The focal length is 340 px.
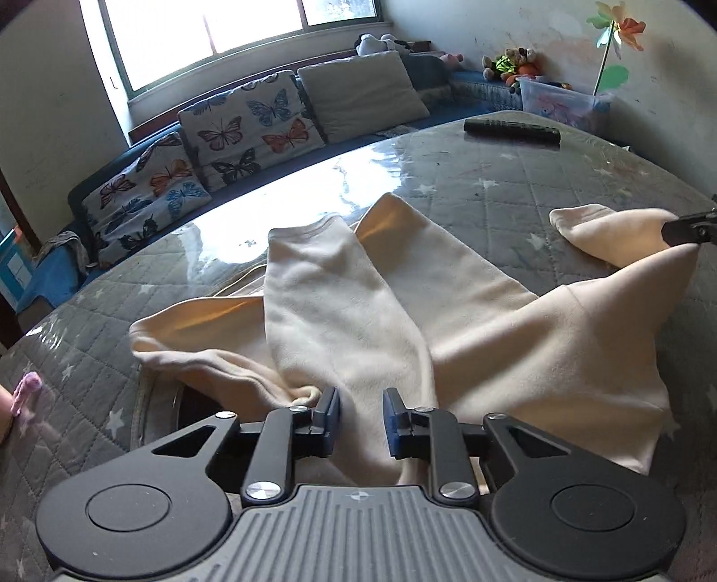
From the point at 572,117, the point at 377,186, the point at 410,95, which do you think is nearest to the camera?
the point at 377,186

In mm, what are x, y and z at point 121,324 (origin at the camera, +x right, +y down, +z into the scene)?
(-259, 10, 291)

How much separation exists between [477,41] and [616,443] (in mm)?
2284

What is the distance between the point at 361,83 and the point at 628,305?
1.778 m

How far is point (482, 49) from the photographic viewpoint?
4.800ft

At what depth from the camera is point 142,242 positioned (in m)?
1.158

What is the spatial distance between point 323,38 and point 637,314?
2.723m

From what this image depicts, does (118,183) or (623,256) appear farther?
(118,183)

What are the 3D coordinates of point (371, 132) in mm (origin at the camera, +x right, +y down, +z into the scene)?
(51, -930, 1522)

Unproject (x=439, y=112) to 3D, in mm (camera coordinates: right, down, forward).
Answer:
(438, -1145, 1595)

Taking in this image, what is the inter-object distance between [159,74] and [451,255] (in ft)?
8.501

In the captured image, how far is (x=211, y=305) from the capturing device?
0.236m

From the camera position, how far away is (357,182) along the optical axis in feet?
1.276

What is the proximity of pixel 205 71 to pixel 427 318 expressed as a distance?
8.059ft

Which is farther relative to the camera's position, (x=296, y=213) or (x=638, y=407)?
(x=296, y=213)

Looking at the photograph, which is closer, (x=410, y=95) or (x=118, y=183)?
(x=118, y=183)

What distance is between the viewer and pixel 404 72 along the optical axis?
1495 mm

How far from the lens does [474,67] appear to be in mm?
1613

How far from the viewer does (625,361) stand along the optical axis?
13.7cm

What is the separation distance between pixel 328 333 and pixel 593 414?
0.525 ft

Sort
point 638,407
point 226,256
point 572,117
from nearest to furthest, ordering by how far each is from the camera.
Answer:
point 638,407 < point 226,256 < point 572,117

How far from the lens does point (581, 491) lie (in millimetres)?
51

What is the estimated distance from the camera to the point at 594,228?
222 mm
